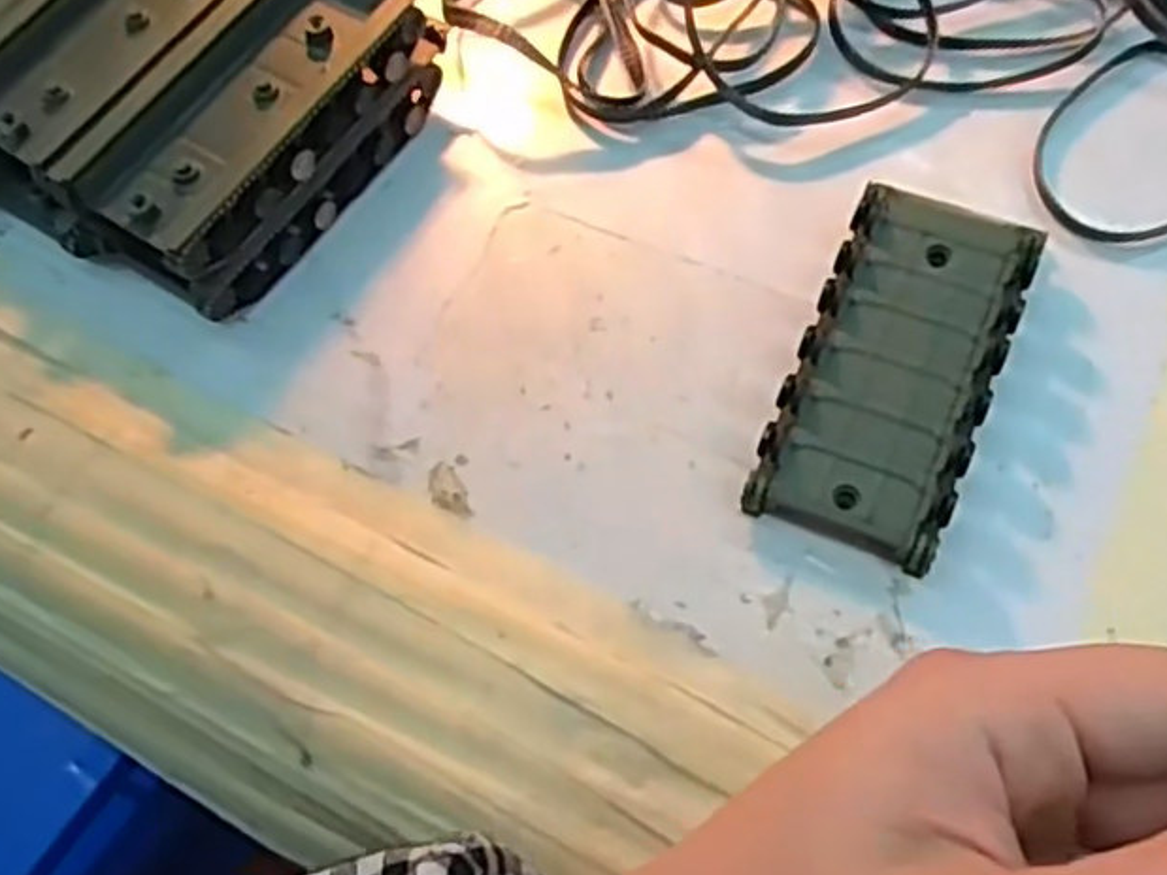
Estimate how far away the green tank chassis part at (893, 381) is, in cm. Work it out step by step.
Edges: (957, 205), (834, 535)
True size ≈ 8.0 cm
Size in pixels = sqrt((957 - 834)^2 + (535 - 205)^2) = 352 px
Focal length ≈ 1140 px
Depth = focal length * true size / size in pixels = 1140 * 8.0 / 352 = 25.9 cm
